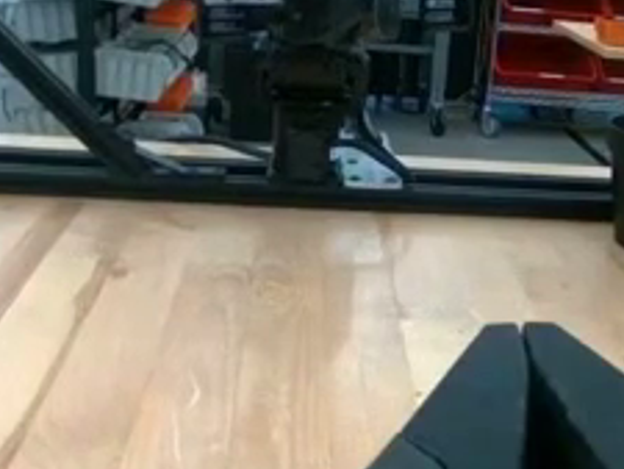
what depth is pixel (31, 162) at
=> 771 mm
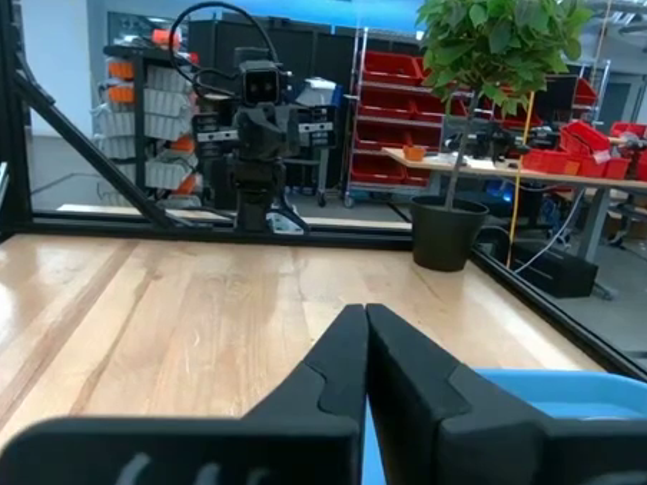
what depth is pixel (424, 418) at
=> 63 mm
